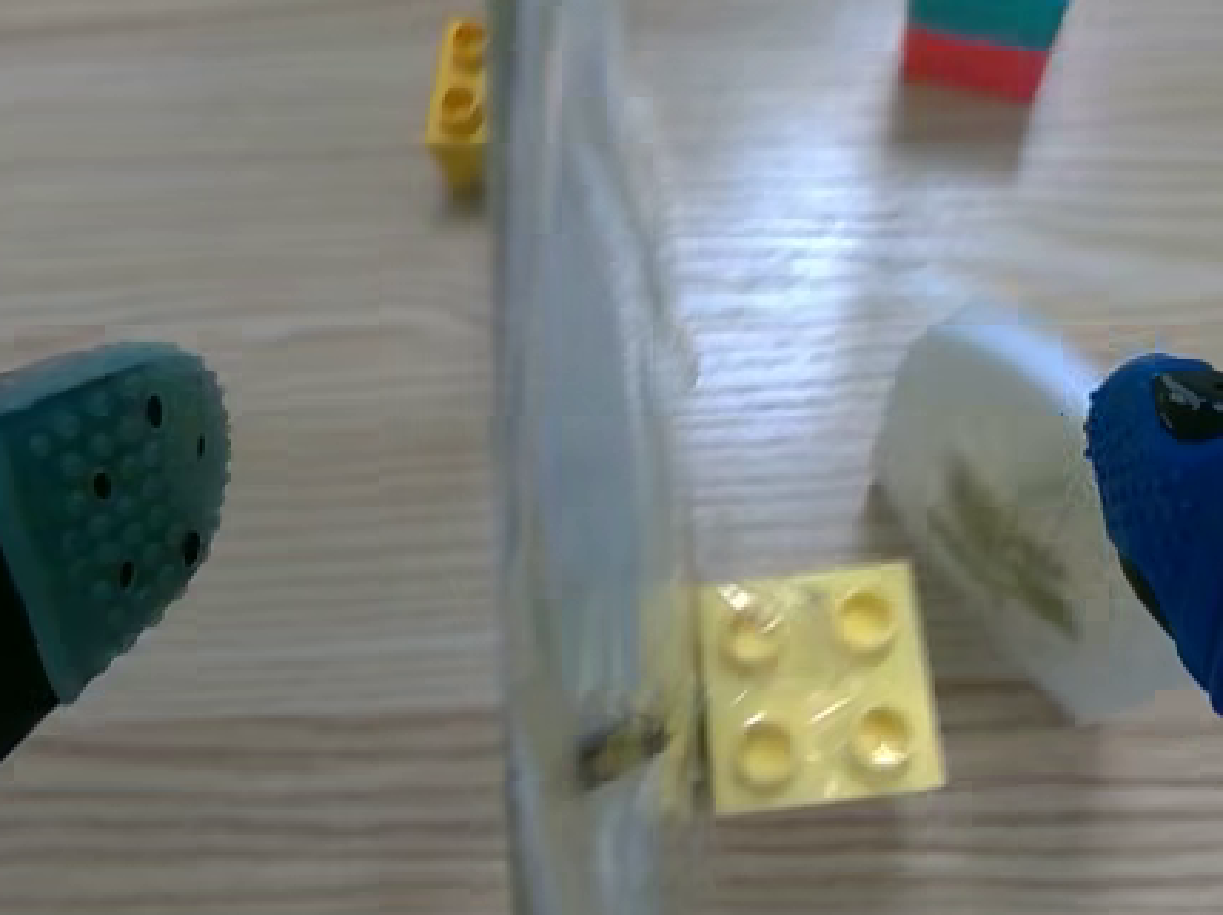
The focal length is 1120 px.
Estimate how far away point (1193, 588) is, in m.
0.10
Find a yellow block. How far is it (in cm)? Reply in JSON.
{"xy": [463, 92], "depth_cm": 24.4}
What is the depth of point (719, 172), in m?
0.26
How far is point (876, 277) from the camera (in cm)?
24.7
